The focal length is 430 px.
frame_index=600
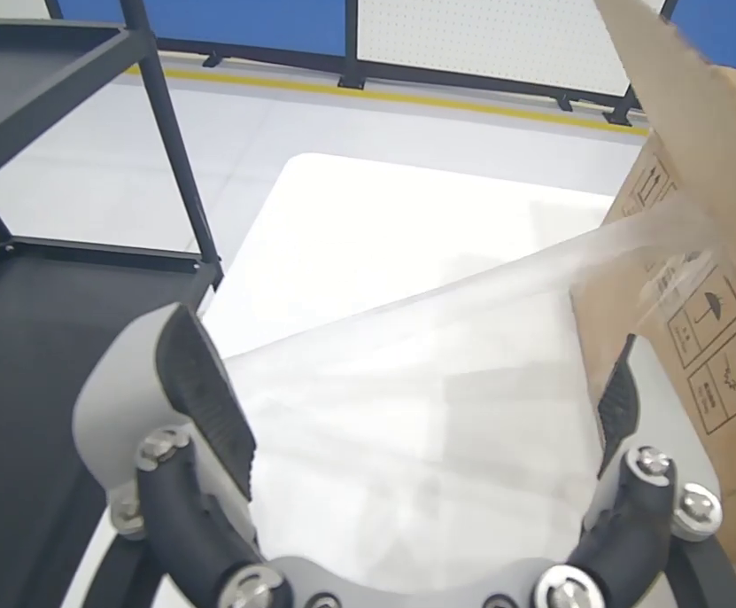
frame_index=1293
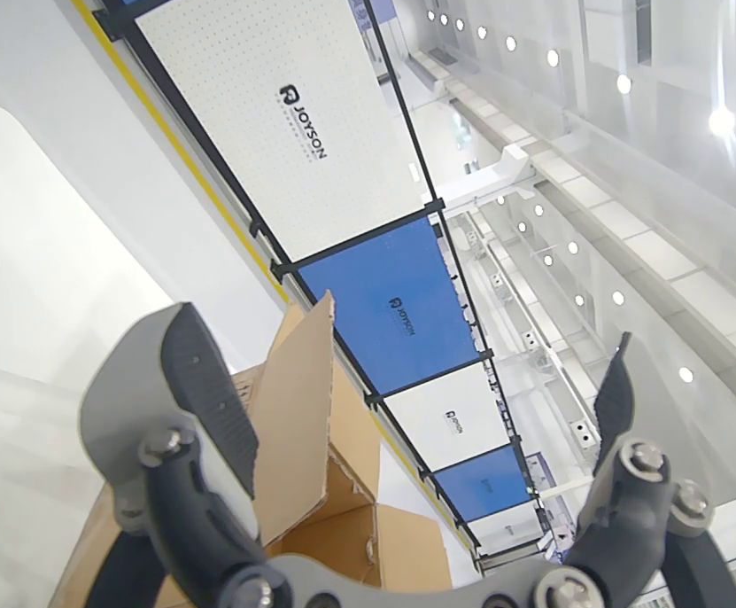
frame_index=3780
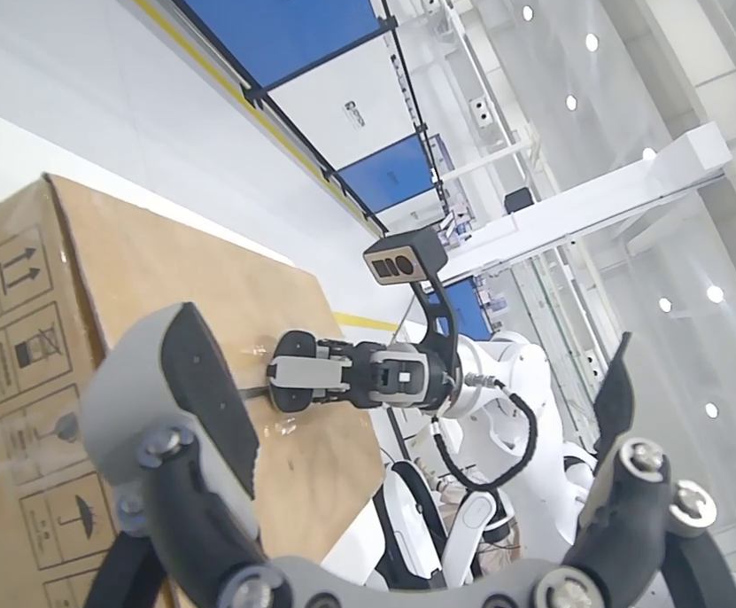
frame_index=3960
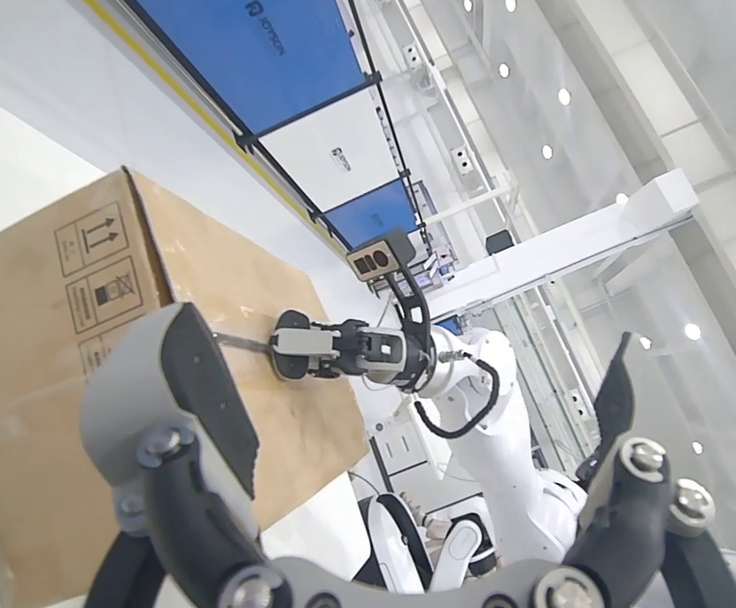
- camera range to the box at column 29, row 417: 267 millimetres
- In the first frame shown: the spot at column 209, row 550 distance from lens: 66 millimetres
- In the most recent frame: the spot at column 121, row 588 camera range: 75 millimetres
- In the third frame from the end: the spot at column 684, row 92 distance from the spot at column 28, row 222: 5618 millimetres
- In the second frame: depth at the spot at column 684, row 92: 4106 millimetres
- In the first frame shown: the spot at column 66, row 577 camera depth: 428 millimetres
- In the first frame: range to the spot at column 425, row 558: 238 millimetres
